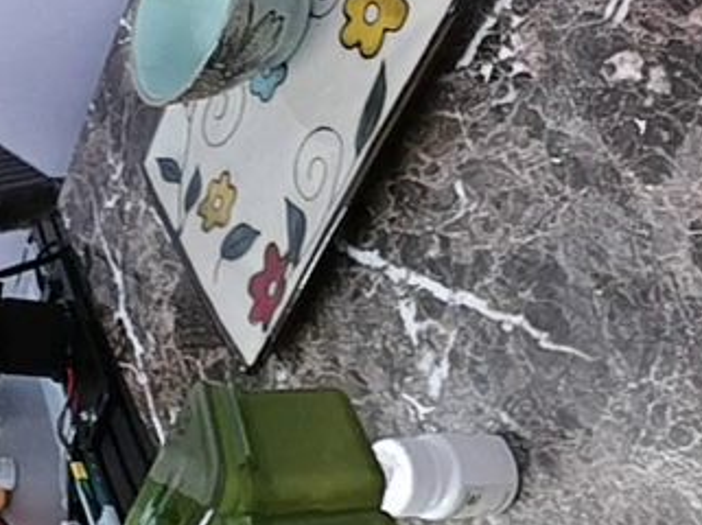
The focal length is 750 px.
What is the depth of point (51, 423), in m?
0.62
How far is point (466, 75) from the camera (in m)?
0.29
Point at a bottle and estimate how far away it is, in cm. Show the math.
Location: (442, 473)
Opposite edges: (444, 433), (450, 516)
Span in pixels = sqrt((450 - 444)**2 + (516 - 433)**2) = 83 px
Physical span ~ 2.7 cm
Distance = focal length * physical span / span in pixels = 750 * 2.7 / 83 = 24.4 cm
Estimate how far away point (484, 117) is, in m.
0.28
